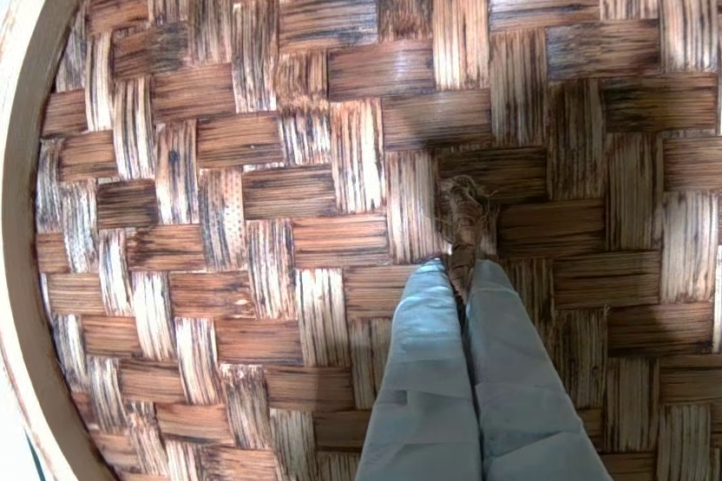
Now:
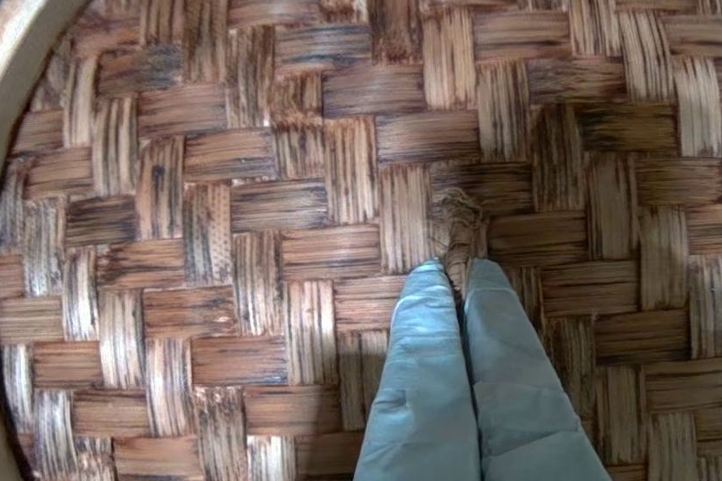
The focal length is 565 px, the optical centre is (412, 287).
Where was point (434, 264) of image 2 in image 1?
moved
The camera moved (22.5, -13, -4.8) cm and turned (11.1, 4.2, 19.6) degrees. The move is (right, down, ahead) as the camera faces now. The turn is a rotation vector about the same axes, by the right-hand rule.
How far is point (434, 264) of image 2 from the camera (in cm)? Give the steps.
Same point in image 1: it moved, so can't triangulate
Estimated depth ≈ 14.3 cm
